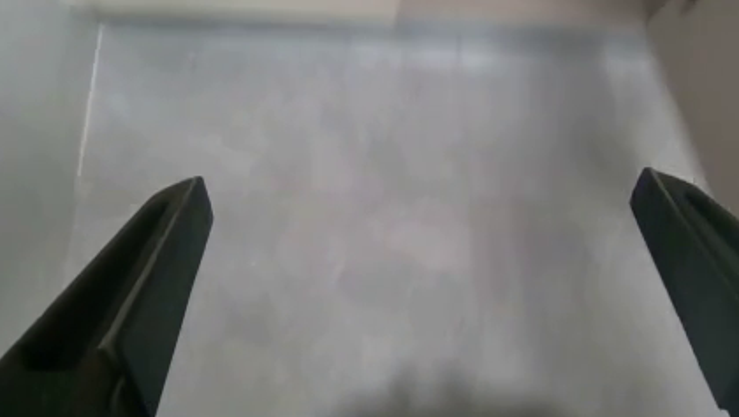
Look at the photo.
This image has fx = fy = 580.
* **the point at (326, 282) range from camera:** 792 millimetres
* **depth of the point at (644, 92):** 971 millimetres
* **distance between the point at (644, 92) and the point at (227, 379):** 806 millimetres
* **the point at (532, 287) z-depth:** 822 millimetres
* **the point at (148, 157) camera distance:** 811 millimetres
